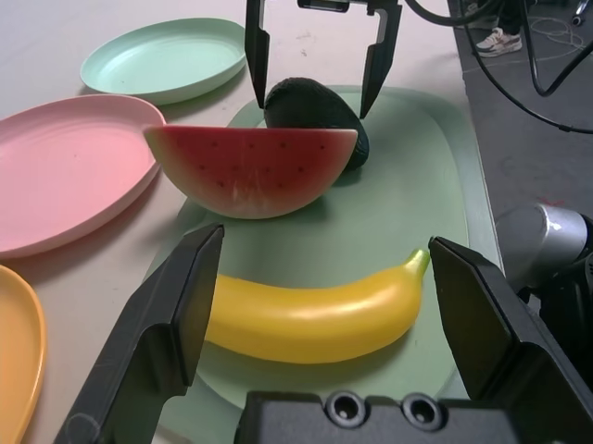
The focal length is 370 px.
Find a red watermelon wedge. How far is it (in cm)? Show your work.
Pixel: (246, 173)
Endpoints: (164, 170), (338, 175)
Span in the image = sqrt((338 - 164)^2 + (175 - 170)^2) = 174 px
Real span ≈ 10.6 cm
Distance = focal length * real span / span in the image = 370 * 10.6 / 174 = 22.5 cm
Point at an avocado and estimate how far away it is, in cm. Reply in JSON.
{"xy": [299, 102], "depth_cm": 25.8}
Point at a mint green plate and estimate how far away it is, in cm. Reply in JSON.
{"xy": [168, 62], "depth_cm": 42.9}
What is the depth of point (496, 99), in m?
1.492
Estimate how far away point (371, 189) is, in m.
0.270
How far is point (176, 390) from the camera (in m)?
0.093
